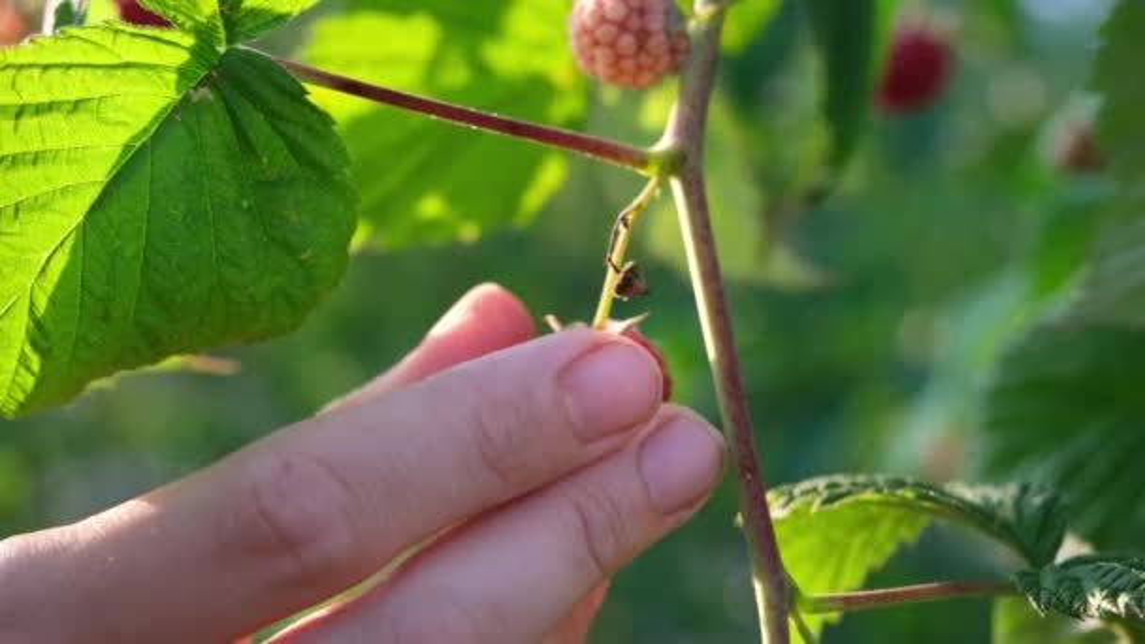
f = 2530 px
What's the red raspberry at 916,70's width? Somewhere near 0.7 inches.
distance from camera to the red raspberry at 916,70? The depth is 18.8 inches.
